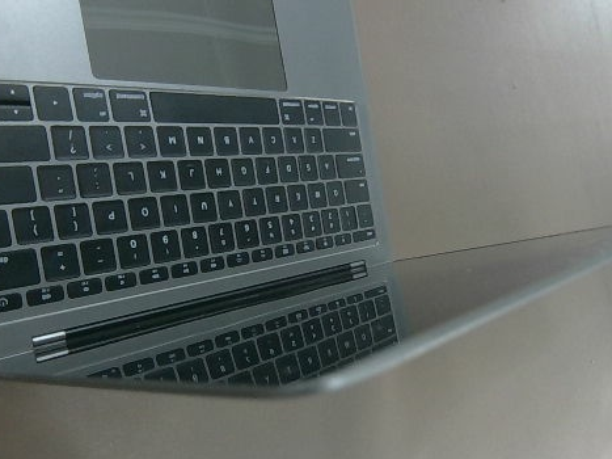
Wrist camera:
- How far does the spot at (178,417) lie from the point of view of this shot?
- 12.8 inches.
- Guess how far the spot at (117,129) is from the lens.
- 12.3 inches.
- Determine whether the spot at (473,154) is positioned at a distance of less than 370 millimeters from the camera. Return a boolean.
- False
